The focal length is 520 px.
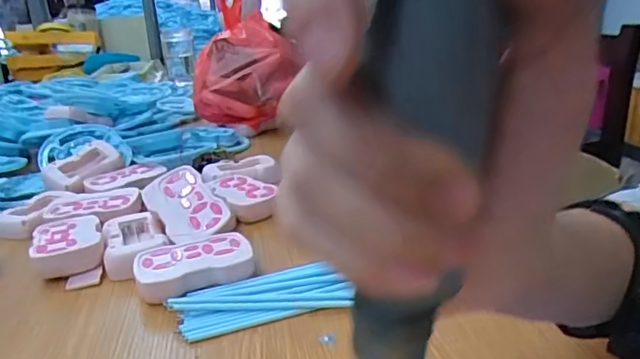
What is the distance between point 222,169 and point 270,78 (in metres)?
0.259

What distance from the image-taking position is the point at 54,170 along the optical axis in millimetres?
588

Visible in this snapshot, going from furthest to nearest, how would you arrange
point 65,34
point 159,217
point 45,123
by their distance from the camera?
point 65,34
point 45,123
point 159,217

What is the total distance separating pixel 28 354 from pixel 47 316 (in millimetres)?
43

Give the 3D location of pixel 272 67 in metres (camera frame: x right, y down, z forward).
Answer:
(-0.073, -0.172, 0.799)

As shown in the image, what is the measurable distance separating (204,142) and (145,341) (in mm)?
409

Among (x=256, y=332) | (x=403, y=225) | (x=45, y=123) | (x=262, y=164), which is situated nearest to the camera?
(x=403, y=225)

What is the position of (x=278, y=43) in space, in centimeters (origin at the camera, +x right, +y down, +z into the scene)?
(-6.3, -20.6, 78.7)

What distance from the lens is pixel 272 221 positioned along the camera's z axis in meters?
0.510

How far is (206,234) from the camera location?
0.430 m

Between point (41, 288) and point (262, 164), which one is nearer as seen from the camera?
point (41, 288)

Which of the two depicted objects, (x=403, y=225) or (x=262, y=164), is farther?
(x=262, y=164)

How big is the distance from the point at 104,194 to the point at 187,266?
0.198m

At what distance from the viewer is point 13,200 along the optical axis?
581mm

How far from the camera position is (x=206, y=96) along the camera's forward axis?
2.569ft

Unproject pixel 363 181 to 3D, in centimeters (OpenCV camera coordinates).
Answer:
(0.9, 0.0, 11.3)

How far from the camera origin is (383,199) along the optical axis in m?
0.114

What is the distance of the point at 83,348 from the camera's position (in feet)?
1.090

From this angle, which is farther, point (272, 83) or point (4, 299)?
point (272, 83)

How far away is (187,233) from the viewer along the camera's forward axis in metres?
0.434

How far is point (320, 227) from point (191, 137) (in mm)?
628

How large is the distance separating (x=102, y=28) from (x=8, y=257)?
4.318 feet

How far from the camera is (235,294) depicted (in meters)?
0.371
